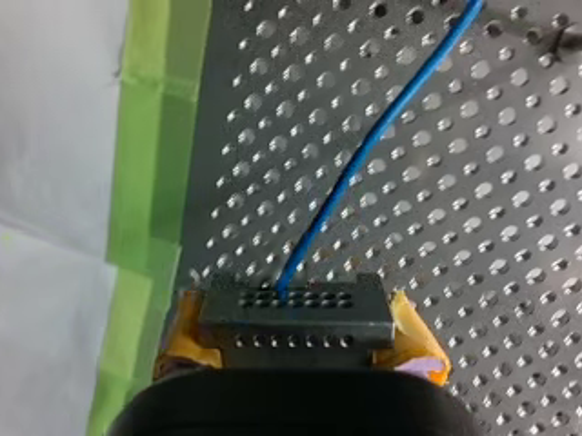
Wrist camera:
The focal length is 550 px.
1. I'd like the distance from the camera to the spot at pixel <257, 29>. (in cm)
Close to 31.3cm.
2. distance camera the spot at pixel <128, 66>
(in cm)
Around 33.6cm.
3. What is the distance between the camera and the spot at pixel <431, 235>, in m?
That's 0.317m.
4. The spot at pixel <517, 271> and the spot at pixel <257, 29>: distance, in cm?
Roughly 20.1cm in a straight line.
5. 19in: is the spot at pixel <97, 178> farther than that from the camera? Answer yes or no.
No
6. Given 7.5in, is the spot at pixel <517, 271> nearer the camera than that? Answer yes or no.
No
